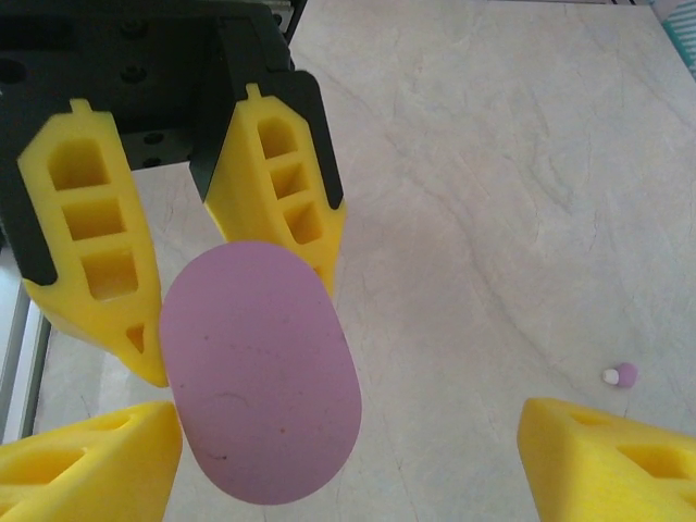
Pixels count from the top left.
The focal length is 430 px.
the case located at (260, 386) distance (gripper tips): 0.8 inches
